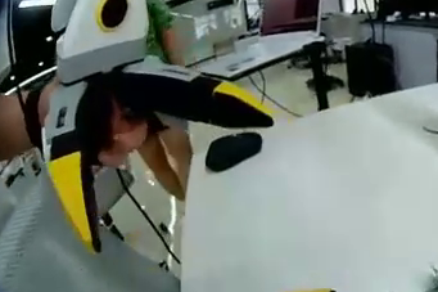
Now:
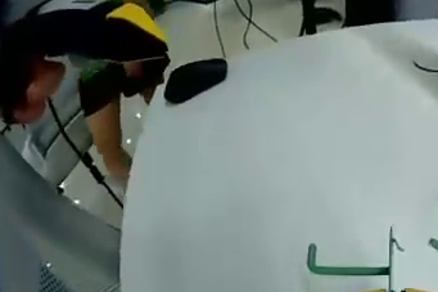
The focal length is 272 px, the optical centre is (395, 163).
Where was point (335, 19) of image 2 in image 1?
[339, 86]
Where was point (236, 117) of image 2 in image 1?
[280, 183]
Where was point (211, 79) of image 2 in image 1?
[248, 150]
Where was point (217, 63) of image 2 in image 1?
[251, 136]
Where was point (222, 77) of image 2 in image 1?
[258, 148]
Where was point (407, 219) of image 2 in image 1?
[436, 250]
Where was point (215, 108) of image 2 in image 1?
[257, 176]
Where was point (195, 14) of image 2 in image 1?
hidden
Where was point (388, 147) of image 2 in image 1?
[413, 199]
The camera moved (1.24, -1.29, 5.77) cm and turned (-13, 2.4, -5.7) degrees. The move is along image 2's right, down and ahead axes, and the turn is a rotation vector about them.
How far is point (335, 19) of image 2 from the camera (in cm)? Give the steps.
Same point in image 1: (339, 86)
Lens distortion: too large to triangulate
Estimated depth ≈ 274.2 cm
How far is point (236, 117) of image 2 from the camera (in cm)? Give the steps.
Same point in image 1: (280, 183)
Lens distortion: too large to triangulate
Estimated depth ≈ 24.8 cm
